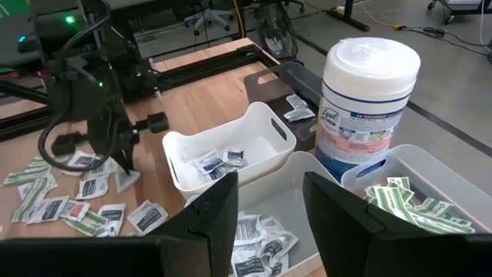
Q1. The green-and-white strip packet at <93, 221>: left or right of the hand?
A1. left

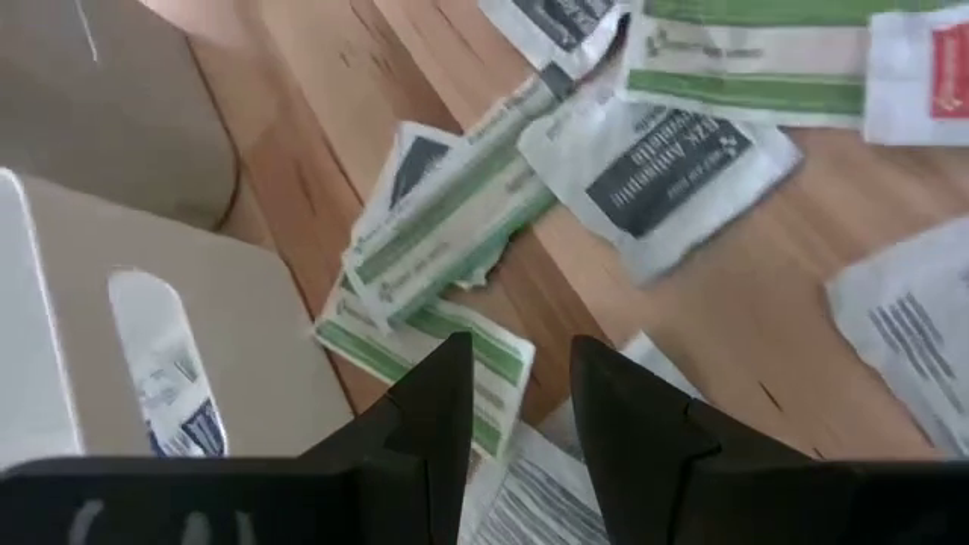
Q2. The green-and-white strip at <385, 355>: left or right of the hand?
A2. left

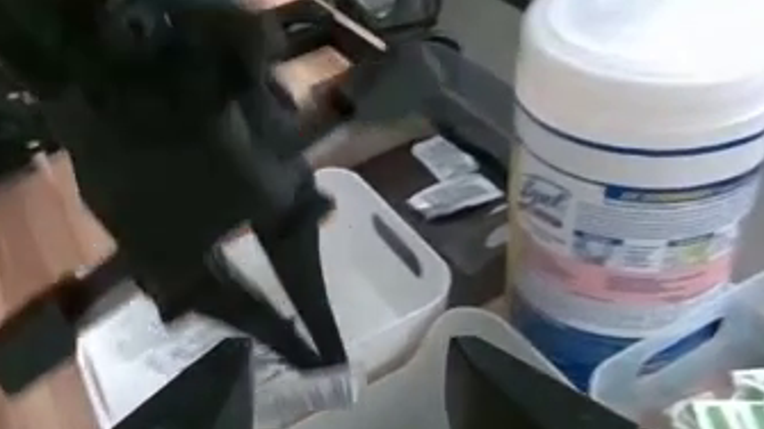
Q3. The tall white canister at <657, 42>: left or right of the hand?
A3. right

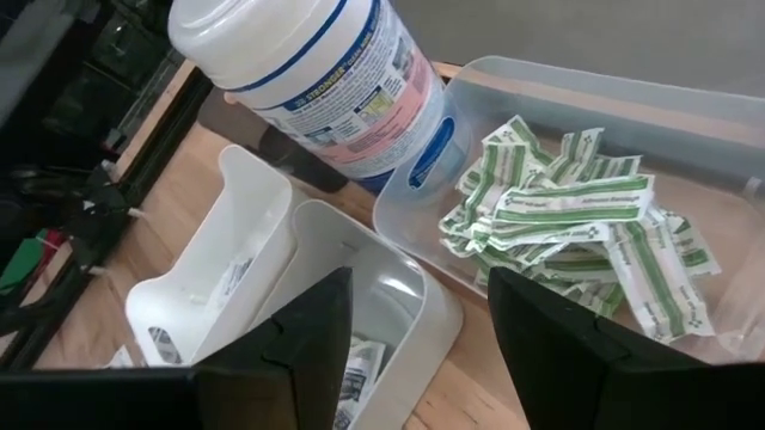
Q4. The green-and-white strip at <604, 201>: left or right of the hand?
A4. right

